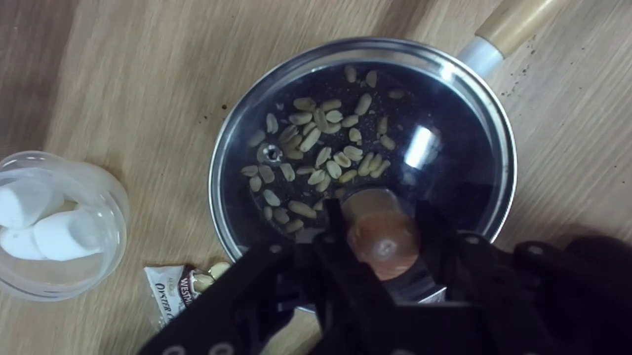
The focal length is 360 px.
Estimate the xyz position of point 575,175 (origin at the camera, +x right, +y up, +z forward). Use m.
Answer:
(0.215, 0.004, 0.301)

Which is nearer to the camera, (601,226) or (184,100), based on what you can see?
(184,100)

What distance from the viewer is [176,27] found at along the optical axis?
0.791ft

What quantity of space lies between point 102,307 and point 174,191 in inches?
5.24

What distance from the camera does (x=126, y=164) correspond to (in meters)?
0.272

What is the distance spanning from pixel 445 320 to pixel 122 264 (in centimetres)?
29.0

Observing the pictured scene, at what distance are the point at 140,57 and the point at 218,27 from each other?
0.057 metres

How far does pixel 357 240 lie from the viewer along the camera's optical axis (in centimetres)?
14.6

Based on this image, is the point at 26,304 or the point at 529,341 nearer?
the point at 529,341

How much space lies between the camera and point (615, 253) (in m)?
0.311

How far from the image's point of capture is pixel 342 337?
0.277 feet

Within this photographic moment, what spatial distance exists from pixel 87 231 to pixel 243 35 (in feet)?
0.527

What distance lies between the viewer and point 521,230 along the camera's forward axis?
0.316 meters

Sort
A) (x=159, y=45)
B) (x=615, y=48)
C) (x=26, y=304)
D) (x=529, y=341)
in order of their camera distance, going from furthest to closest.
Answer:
(x=26, y=304), (x=615, y=48), (x=159, y=45), (x=529, y=341)

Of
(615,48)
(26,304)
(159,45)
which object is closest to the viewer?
(159,45)

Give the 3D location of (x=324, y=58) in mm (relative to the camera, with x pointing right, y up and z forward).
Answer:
(4, 56, 166)

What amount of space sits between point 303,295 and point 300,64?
0.337 feet

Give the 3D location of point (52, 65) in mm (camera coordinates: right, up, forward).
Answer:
(-178, 77, 245)

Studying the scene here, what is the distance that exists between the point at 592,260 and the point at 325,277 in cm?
31.6

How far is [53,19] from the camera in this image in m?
0.235

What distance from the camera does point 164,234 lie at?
29.5 cm

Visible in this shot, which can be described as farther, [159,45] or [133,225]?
[133,225]

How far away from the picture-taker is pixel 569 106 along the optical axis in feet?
0.916
